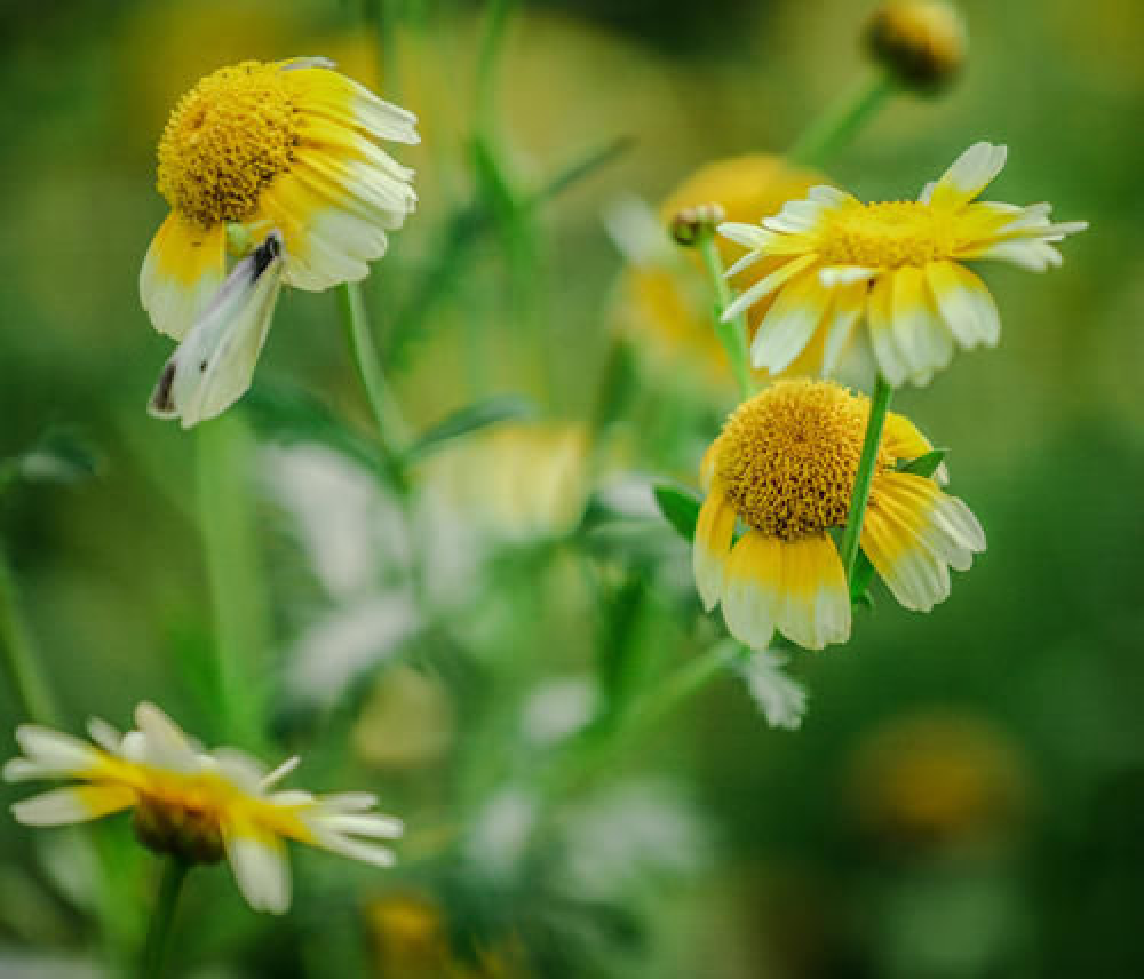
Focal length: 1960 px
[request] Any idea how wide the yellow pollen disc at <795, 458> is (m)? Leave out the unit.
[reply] 0.022
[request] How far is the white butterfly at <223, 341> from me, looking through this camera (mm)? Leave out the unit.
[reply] 251
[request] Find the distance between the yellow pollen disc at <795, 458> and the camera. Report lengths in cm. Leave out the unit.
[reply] 25.7
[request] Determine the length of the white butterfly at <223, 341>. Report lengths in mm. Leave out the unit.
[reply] 27
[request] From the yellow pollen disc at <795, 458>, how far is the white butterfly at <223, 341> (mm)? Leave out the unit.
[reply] 76
